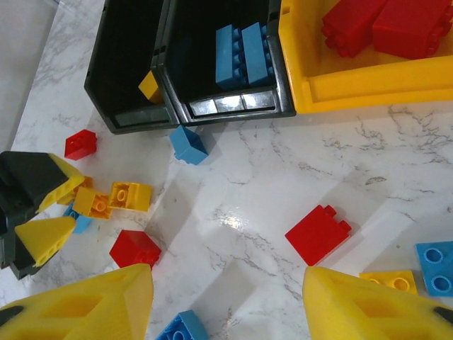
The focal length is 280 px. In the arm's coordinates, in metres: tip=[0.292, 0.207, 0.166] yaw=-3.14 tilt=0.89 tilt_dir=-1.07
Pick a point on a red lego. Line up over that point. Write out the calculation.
Red lego: at (318, 234)
Going straight down, the gripper lands at: (328, 272)
Gap right in the image ≈ -0.002 m
Gap up in the image ≈ 0.027 m
Image right, in the arm's axes = (cos(yaw), sin(yaw)) = (cos(-3.14), sin(-3.14)) = (-1.000, -0.002)
Image up, in the arm's axes = (-sin(yaw), cos(yaw)) = (0.002, -1.000)
Move = gap right × image right + gap up × image up = -0.002 × (-1.000, -0.002) + 0.027 × (0.002, -1.000) = (0.002, -0.027) m
New position = tip + move = (0.292, 0.207) + (0.002, -0.027) = (0.294, 0.180) m
Length of the move = √(0.002² + (-0.027)²) = 0.027 m
Lined up already (within 0.02 m)? 0.027 ≥ 0.02, so no
